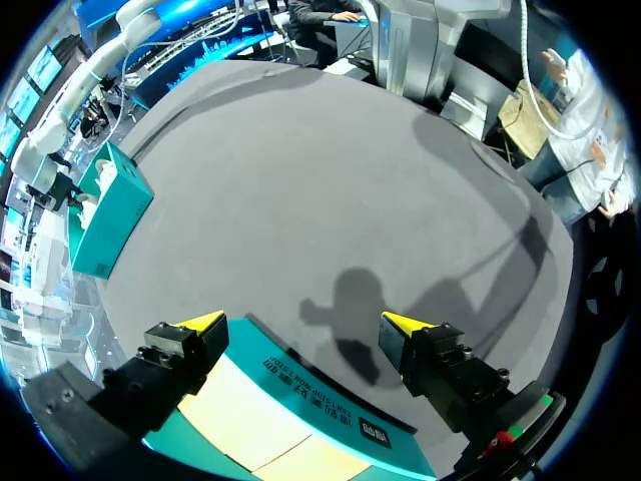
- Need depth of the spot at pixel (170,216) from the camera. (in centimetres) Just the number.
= 41
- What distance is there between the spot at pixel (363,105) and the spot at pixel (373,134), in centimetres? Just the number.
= 11
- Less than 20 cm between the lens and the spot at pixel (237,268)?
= nope
